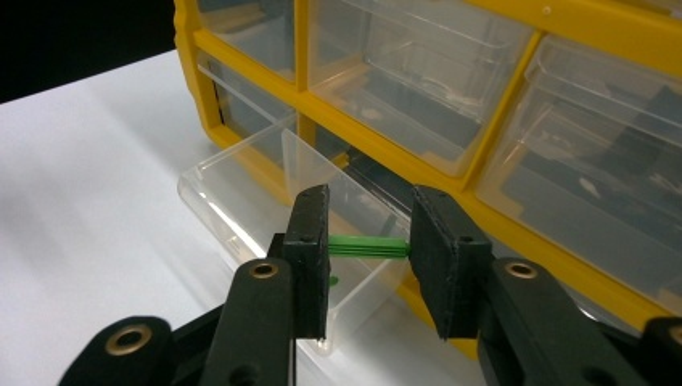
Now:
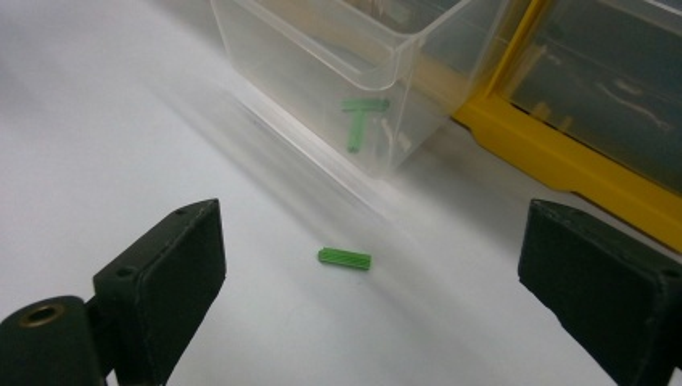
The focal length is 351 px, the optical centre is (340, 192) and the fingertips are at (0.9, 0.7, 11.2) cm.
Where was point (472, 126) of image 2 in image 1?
[408, 300]
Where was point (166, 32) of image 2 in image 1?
[170, 193]
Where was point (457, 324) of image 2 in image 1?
out of view
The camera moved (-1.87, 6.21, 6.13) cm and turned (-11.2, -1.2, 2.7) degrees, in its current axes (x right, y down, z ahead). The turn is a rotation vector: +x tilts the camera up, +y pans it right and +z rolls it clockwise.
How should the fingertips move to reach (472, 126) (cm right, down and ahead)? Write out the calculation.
Same point in image 1: (408, 300)
Lens distortion: small
Corrected for the turn = (408, 300) rotated by (11.2, 1.2, -2.7) degrees = (416, 225)
Shift in y = 225 − 126 = 99 px
Pixels from centre = 225 − 192 = 33 px
Depth = (focal length × move down − pixels from centre × move ahead) ÷ shift = (351 × 6.21 − 33 × 6.13) ÷ 99 = (2179.71 − 202.29) ÷ 99 = 1977.42 ÷ 99 = 20.0 cm
Right of the camera = (x − centre x) × depth ÷ focal length = (472 − 340) × 20.0 ÷ 351 = 7.5 cm
Down from the camera = (y − centre y) × depth ÷ focal length = (126 − 192) × 20.0 ÷ 351 = -3.8 cm
Offset = (right, down, depth) − fingertips = (7.5, -3.8, 20.0) − (0.9, 0.7, 11.2) = (6.6, -4.5, 8.8) cm
Would closing now pinch that exact spot? no
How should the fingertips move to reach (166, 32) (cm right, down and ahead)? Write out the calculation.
Same point in image 1: (170, 193)
Lens distortion: small
Corrected for the turn = (170, 193) rotated by (11.2, 1.2, -2.7) degrees = (175, 132)
Shift in y = 132 − 32 = 100 px
Pixels from centre = 132 − 192 = -60 px
Depth = (focal length × move down − pixels from centre × move ahead) ÷ shift = (351 × 6.21 − (-60) × 6.13) ÷ 100 = (2179.71 − (-367.8)) ÷ 100 = 2547.51 ÷ 100 = 25.5 cm
Right of the camera ≈ -12.8 cm
Down from the camera ≈ -11.7 cm
Offset = (right, down, depth) − fingertips = (-12.8, -11.7, 25.5) − (0.9, 0.7, 11.2) = (-13.7, -12.4, 14.3) cm
Would closing now pinch that exact spot? no
